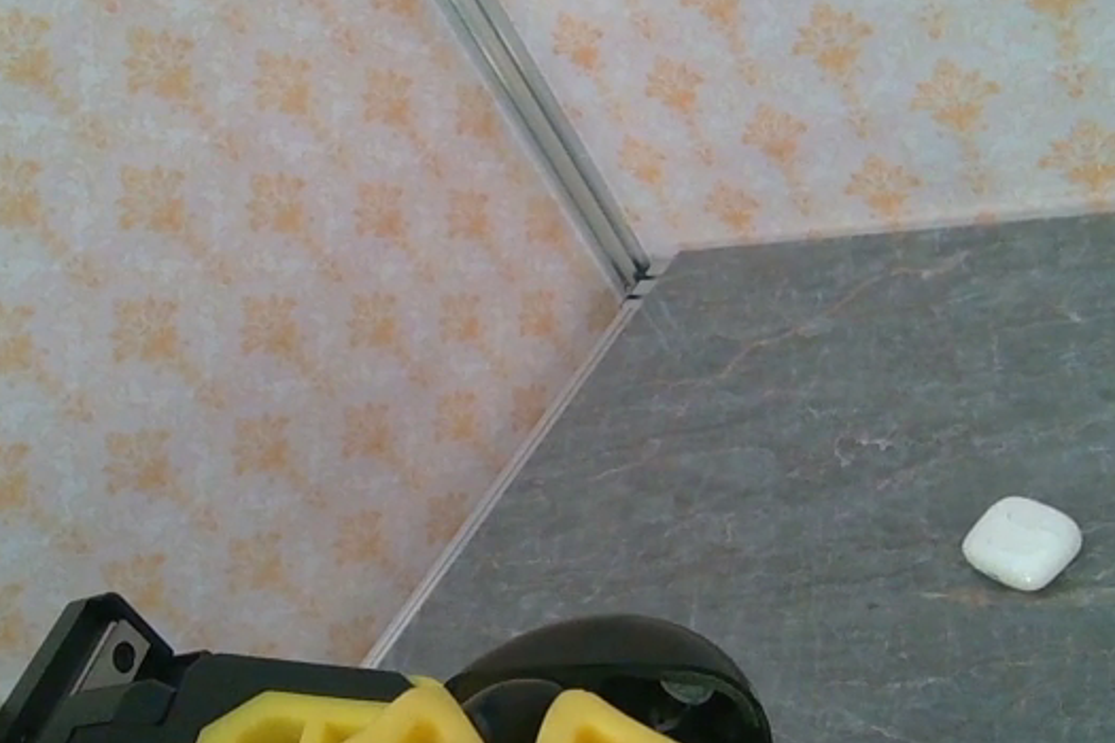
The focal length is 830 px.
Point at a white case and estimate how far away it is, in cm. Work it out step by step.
Location: (1022, 540)
Edges: (998, 580), (1048, 505)
Size in pixels = √((1048 - 998)² + (580 - 505)²) = 90 px
True size ≈ 4.5 cm
Distance from the camera = focal length × true size / size in pixels = 830 × 4.5 / 90 = 41.5 cm
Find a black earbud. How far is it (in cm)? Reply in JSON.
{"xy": [523, 733], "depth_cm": 8.3}
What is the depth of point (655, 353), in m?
0.729
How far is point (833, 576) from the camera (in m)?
0.475
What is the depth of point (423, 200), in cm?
73.9
